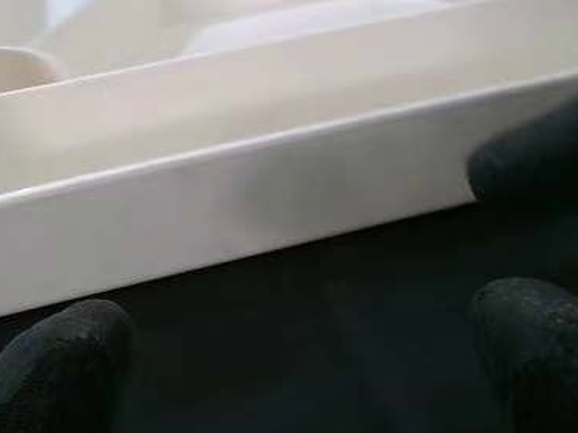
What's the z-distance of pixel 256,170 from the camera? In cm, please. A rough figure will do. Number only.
13
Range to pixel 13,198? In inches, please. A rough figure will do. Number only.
5
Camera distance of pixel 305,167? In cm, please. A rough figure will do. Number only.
13
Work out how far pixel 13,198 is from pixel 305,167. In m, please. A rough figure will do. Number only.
0.06
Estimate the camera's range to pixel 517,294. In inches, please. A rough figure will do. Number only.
4
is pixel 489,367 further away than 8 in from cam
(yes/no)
no
